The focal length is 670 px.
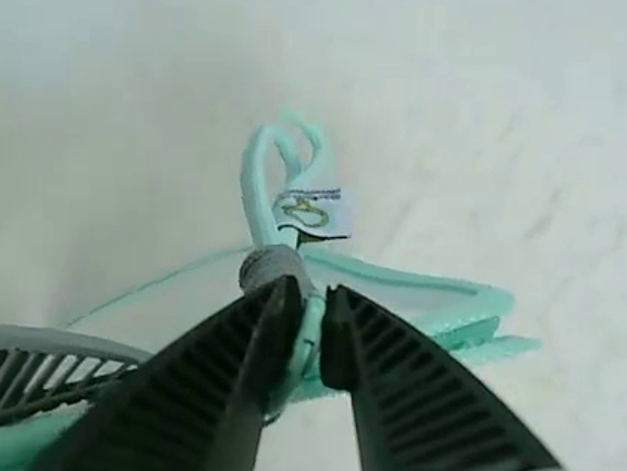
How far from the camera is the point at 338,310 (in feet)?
0.418

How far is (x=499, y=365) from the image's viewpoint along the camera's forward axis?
324 mm

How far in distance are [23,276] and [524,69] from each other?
279 millimetres

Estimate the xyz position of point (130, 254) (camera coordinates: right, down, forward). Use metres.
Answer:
(-0.092, 0.009, 0.343)

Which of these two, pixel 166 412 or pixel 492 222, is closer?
pixel 166 412

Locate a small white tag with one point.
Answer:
(312, 212)

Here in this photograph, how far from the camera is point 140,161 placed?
0.353 meters

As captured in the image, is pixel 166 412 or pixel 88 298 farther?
pixel 88 298

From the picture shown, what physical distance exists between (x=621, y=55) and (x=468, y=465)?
1.058 ft

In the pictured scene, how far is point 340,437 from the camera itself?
31.9 centimetres

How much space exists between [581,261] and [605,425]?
0.077 metres

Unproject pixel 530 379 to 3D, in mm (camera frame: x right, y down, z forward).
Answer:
(104, 68, 321)

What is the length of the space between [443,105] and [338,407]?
162mm

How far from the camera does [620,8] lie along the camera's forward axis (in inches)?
13.87

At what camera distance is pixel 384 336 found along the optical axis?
11.6 centimetres

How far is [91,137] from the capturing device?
1.171 ft

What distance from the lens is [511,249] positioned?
0.332 m
